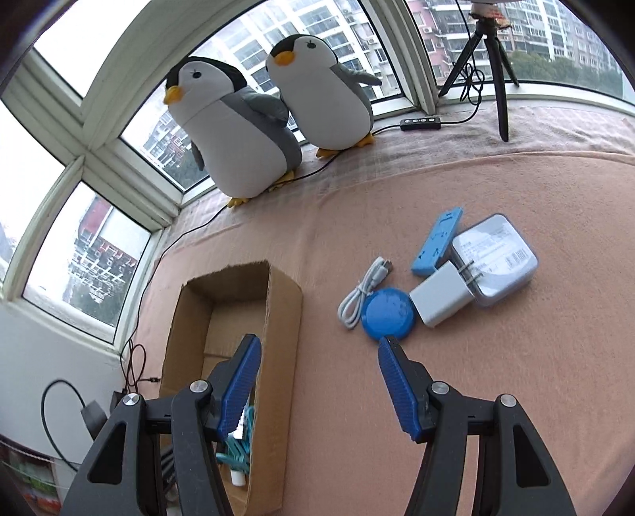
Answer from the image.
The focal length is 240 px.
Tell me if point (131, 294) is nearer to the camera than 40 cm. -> no
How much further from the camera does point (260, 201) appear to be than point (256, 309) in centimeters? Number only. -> 13.2
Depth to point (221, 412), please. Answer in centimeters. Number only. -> 6.7
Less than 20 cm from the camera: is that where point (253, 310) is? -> no
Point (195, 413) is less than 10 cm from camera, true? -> yes
